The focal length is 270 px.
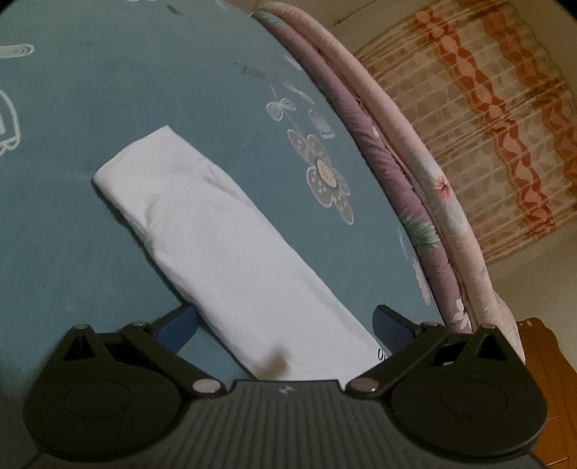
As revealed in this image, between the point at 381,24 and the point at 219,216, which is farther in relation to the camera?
the point at 381,24

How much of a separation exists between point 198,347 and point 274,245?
101mm

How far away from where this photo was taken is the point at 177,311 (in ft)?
0.38

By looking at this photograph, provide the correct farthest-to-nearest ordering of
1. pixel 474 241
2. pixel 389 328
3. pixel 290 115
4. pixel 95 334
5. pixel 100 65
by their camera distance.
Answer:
pixel 474 241 > pixel 290 115 > pixel 100 65 > pixel 389 328 > pixel 95 334

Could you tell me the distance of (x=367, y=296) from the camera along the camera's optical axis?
12.46 inches

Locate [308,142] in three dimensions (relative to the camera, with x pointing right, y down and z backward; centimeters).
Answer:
(3.6, -15.6, -39.7)

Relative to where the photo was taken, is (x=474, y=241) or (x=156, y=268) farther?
(x=474, y=241)

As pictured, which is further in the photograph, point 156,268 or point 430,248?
point 430,248

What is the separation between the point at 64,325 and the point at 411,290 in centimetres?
56.9

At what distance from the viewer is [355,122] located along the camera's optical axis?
73.2cm

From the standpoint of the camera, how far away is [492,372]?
50mm

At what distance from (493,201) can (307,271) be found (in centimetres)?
232.0

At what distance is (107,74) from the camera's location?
0.14 meters

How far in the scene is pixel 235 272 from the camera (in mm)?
162

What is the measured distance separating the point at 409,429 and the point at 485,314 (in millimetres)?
958

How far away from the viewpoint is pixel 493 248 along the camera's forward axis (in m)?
1.82

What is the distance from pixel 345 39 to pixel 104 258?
2583 mm

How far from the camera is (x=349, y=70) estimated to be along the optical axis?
726mm

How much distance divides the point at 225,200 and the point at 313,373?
0.452 feet

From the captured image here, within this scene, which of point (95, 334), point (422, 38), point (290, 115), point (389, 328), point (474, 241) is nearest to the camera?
point (95, 334)

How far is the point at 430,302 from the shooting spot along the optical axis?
66.3 centimetres

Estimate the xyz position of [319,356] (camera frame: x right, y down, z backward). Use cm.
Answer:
(2.6, 8.7, -18.9)

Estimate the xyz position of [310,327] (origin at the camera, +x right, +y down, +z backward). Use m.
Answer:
(0.019, 0.064, -0.196)
